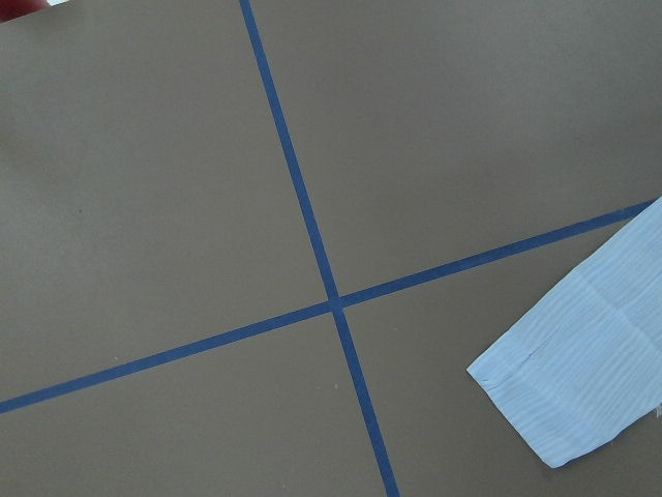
I need to know: is the cuff at (579, 362) over 28 cm from the camera? Write 1 for yes and 0 for no.
Answer: 1
Give me the range from the camera to the surface at (473, 117).
Answer: ~45.6 cm
Tell me the distance from the camera to the surface at (230, 206).
Answer: ~45.6 cm
